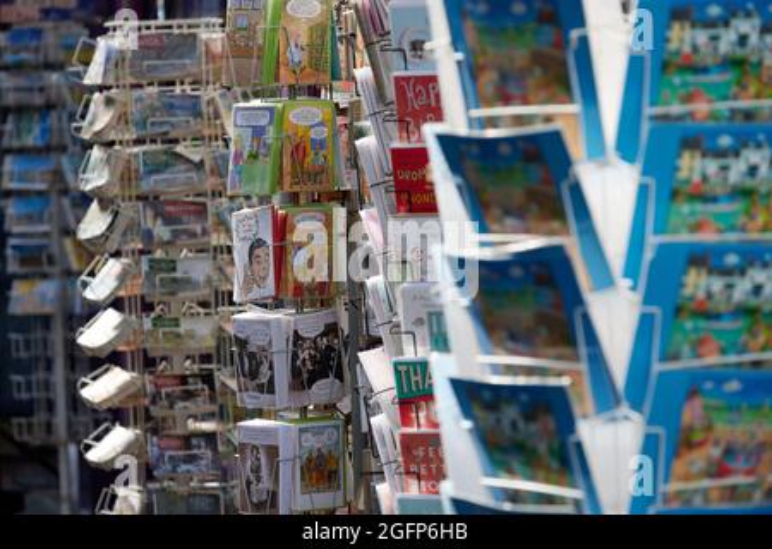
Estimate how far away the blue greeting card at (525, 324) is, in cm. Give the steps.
Opposite edges: (522, 247), (581, 412)
Physical size ≈ 31.9 cm
Size in pixels = sqrt((581 - 522)^2 + (412 - 247)^2) = 175 px
Focal length ≈ 3190 px
Distance from the camera = focal length * physical size / size in pixels = 3190 * 31.9 / 175 = 581.5 cm
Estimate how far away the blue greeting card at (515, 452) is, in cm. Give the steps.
Opposite edges: (449, 378), (600, 511)
Physical size ≈ 36.9 cm
Size in pixels = sqrt((600 - 449)^2 + (511 - 378)^2) = 201 px
Distance from the camera = focal length * physical size / size in pixels = 3190 * 36.9 / 201 = 585.6 cm
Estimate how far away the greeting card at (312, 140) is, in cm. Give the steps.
Opposite edges: (308, 99), (308, 191)
Physical size ≈ 31.0 cm
Size in pixels = 191 - 99 = 92 px
Distance from the camera = focal length * physical size / size in pixels = 3190 * 31.0 / 92 = 1074.9 cm
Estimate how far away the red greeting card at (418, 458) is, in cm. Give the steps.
Opposite edges: (419, 430), (424, 494)
Physical size ≈ 16.2 cm
Size in pixels = sqrt((424 - 419)^2 + (494 - 430)^2) = 64 px
Distance from the camera = focal length * physical size / size in pixels = 3190 * 16.2 / 64 = 807.5 cm
